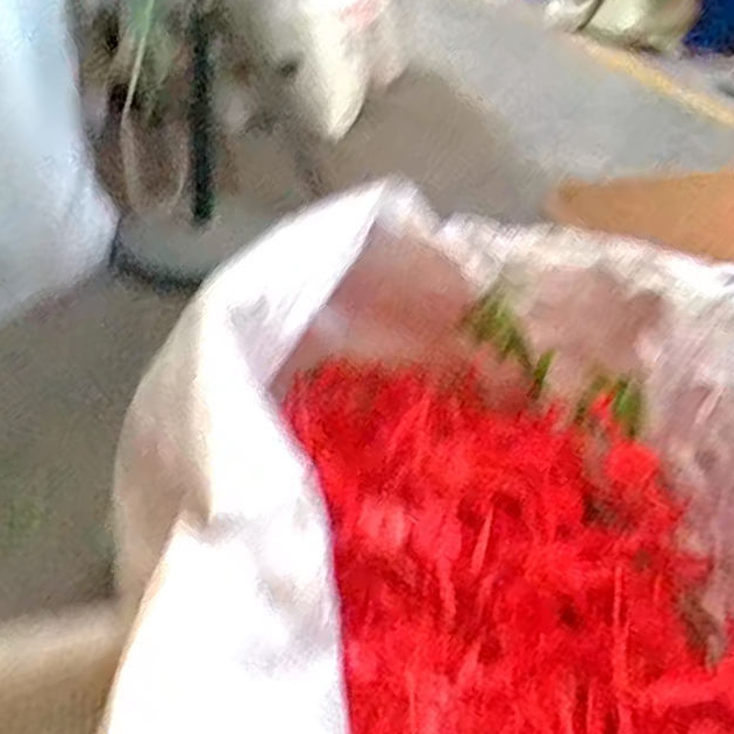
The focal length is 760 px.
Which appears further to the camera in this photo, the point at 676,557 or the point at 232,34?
the point at 232,34

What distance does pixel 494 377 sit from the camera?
2.606ft

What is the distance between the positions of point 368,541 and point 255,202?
0.76m

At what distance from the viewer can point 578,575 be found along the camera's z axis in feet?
2.33

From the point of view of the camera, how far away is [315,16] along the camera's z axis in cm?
181.7

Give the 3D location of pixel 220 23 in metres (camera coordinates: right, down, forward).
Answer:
(-0.264, -0.619, 1.330)

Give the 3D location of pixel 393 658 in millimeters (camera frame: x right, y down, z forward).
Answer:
(20, 222, 603)

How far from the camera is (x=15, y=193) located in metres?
1.10

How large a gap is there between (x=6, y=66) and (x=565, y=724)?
1017 mm

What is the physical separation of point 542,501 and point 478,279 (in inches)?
8.87

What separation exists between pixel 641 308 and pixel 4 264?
0.89 metres

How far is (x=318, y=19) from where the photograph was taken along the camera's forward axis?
71.43 inches

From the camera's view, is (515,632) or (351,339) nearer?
(515,632)

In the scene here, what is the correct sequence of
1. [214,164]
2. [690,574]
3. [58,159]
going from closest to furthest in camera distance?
[690,574] < [58,159] < [214,164]

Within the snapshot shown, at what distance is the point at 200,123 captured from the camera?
4.052ft

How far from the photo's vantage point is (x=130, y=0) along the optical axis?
1.17 meters

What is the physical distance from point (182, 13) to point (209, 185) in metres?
0.27

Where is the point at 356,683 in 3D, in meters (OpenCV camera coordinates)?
(-0.008, 0.232, 0.582)

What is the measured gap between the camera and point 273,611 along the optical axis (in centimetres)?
42.5

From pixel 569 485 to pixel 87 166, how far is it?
88.2cm

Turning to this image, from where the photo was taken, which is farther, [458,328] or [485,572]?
[458,328]

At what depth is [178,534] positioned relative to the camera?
15.85 inches

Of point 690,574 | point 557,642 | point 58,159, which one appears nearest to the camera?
point 557,642
